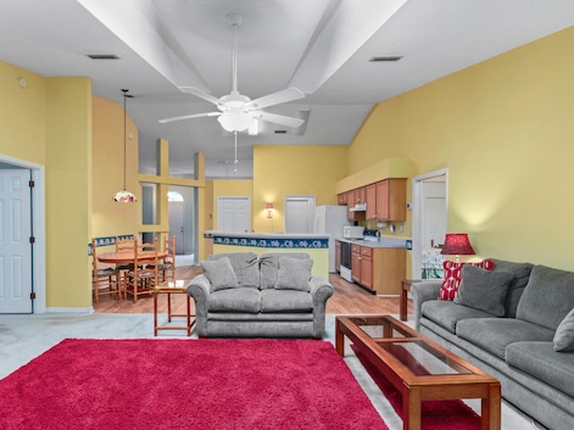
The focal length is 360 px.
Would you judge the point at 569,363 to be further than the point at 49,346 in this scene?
No

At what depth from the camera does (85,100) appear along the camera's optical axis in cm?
491

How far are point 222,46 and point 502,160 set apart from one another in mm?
3497

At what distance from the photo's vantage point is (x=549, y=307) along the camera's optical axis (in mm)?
3030

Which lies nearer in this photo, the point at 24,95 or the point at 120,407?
the point at 120,407

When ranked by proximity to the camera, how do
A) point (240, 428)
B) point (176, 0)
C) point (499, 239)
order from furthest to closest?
point (499, 239) → point (176, 0) → point (240, 428)

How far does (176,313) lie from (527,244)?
13.9 ft

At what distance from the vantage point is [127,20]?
3881 millimetres

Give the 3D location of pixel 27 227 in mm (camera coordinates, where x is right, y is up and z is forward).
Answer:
(-3636, -171, 4738)

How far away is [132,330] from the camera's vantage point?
4088 millimetres

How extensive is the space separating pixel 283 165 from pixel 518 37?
614cm

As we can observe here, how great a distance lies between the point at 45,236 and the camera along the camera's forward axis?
15.8 ft

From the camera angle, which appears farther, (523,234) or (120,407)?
(523,234)

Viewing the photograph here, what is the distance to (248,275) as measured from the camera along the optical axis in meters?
4.33

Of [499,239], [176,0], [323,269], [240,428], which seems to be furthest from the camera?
[323,269]

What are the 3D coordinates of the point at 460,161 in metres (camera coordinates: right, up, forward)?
(2.24, 0.69, 4.92)

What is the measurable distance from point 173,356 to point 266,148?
692 centimetres

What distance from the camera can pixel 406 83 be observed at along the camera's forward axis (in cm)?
551

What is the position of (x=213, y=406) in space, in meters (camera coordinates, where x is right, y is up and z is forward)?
(-0.52, -1.36, 2.43)

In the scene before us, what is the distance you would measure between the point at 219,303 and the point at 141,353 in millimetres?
903

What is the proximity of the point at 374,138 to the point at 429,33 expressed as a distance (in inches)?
146

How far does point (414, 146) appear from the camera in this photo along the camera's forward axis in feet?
19.7

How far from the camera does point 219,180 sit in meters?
10.6
